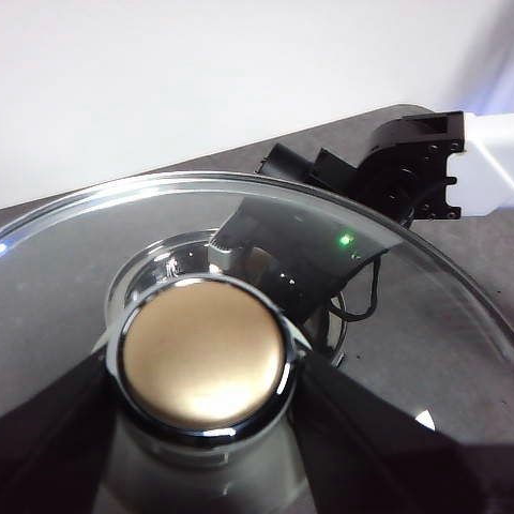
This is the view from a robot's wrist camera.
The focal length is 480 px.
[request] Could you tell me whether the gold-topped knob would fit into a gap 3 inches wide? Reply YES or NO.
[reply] YES
